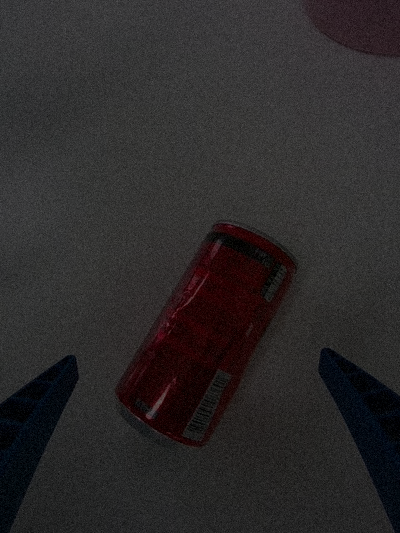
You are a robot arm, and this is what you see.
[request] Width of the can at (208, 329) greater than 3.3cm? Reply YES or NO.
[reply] YES
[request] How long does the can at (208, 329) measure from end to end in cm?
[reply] From one end to the other, the can at (208, 329) is roughly 10.6cm.
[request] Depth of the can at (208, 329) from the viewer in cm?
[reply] The range from the camera to the can at (208, 329) is 14.7cm.
